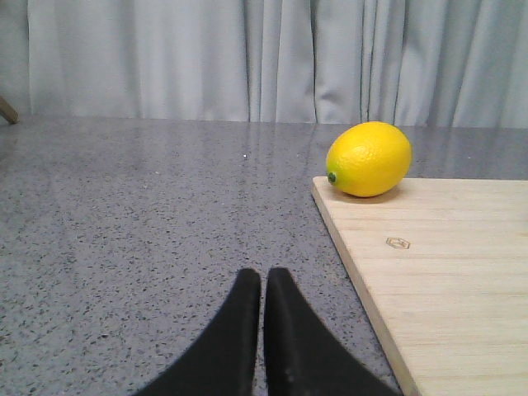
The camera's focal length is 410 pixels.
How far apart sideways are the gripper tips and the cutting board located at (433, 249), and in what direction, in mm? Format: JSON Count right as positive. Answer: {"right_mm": 125}
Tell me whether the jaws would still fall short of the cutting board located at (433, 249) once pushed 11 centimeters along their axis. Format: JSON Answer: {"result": true}
